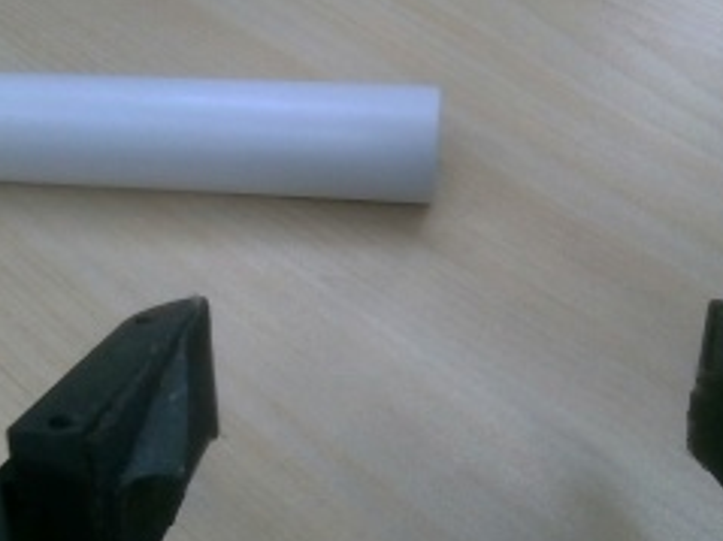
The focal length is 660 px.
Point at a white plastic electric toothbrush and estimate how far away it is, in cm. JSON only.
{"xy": [252, 137], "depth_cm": 14.5}
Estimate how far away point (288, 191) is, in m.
0.153
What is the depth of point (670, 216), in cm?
15.5
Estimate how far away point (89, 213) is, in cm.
16.1
